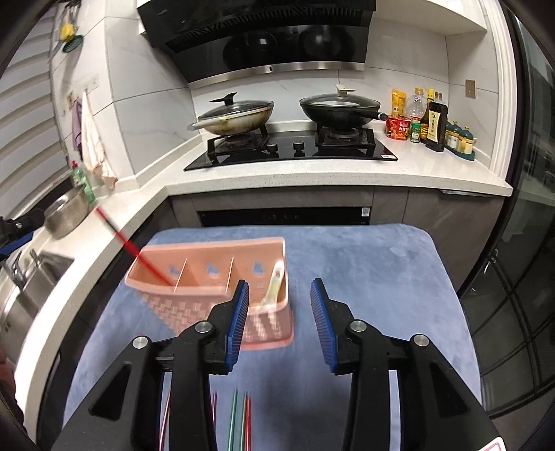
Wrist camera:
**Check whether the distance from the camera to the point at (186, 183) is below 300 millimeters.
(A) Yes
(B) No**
B

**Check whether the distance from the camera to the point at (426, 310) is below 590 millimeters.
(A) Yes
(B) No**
A

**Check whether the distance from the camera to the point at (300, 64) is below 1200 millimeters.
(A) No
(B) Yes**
B

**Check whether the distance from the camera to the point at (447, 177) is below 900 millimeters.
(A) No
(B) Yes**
B

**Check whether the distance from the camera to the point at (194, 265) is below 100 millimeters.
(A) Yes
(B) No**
B

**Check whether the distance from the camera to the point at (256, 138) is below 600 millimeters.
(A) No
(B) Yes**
A

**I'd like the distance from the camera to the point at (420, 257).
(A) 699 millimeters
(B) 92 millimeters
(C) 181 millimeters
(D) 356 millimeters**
D

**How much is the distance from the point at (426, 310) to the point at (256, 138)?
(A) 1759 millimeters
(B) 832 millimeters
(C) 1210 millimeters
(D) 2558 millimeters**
B

